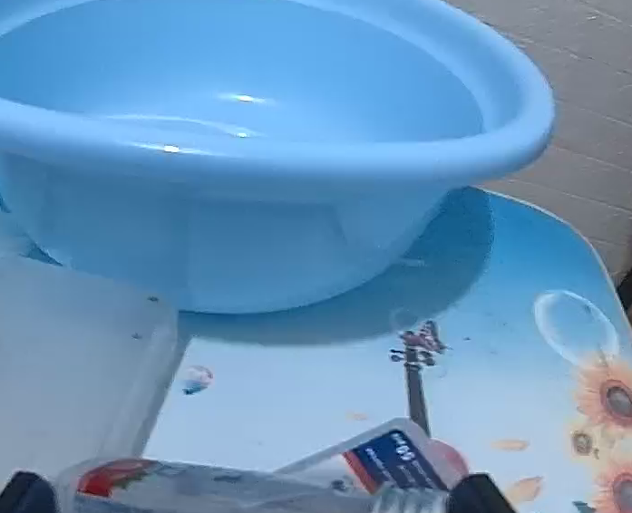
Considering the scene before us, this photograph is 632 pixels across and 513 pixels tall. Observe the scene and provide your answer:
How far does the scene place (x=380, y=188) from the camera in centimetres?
12.3

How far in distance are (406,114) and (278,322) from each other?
0.132 meters

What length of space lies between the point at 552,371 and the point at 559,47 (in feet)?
2.022

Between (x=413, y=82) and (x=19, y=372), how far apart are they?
225 mm

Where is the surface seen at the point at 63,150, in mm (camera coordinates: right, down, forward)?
(-53, -24, 109)

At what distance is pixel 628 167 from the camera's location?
0.788m

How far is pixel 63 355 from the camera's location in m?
0.141

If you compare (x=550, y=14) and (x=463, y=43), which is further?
(x=550, y=14)

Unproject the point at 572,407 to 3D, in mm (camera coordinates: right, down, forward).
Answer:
(106, 58, 203)

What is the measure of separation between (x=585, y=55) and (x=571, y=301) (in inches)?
22.77

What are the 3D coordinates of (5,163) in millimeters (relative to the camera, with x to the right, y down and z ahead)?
(-94, -31, 151)

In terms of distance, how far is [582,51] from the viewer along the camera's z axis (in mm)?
674

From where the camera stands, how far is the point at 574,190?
0.829m

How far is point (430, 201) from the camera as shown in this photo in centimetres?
18.1

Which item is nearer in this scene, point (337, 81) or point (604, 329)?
point (604, 329)

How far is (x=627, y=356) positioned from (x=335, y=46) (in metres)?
0.221

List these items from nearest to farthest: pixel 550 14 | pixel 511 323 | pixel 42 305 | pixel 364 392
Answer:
pixel 42 305 → pixel 364 392 → pixel 511 323 → pixel 550 14

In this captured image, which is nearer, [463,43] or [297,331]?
[297,331]

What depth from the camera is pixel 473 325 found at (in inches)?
8.92

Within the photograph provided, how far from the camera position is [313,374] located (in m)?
0.191

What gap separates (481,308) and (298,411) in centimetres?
10.1

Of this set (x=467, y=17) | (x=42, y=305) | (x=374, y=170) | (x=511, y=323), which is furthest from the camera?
(x=467, y=17)

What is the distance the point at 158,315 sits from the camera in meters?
0.157
